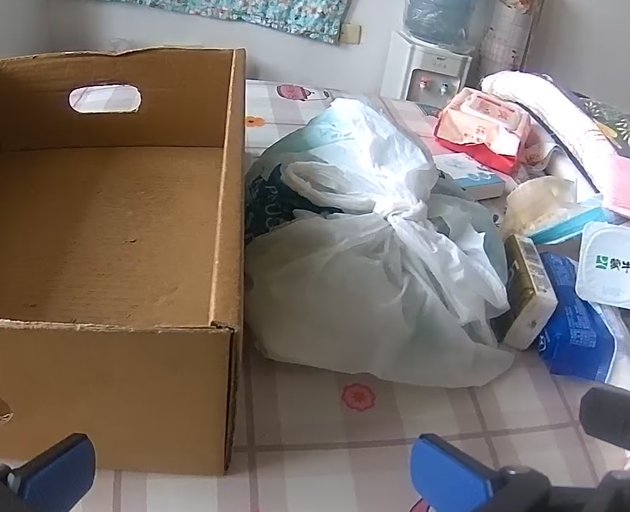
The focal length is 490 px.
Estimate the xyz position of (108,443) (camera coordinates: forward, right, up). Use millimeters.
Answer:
(213, -99, -89)

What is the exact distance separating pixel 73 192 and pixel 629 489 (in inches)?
18.31

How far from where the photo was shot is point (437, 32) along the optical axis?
5.974 feet

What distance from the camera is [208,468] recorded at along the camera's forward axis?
0.779 ft

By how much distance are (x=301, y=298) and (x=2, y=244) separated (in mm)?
261

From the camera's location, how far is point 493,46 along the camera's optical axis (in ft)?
6.254

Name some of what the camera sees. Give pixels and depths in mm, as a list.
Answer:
- empty cardboard box (91, 243): 375 mm

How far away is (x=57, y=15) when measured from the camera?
170.6 centimetres

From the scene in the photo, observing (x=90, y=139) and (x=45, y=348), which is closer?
(x=45, y=348)

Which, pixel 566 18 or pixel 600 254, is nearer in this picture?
pixel 600 254

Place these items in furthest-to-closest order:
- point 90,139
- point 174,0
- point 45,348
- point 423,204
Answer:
point 174,0, point 90,139, point 423,204, point 45,348

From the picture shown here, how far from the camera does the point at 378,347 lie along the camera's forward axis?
30.1 cm

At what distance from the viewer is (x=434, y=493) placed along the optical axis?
0.115 meters

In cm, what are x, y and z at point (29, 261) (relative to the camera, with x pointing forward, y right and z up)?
(35.0, -22.4, 0.2)

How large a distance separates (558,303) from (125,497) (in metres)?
0.328

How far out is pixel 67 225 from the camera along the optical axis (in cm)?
38.9

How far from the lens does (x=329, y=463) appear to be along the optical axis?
0.267 metres

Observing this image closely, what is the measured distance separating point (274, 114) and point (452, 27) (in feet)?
4.932
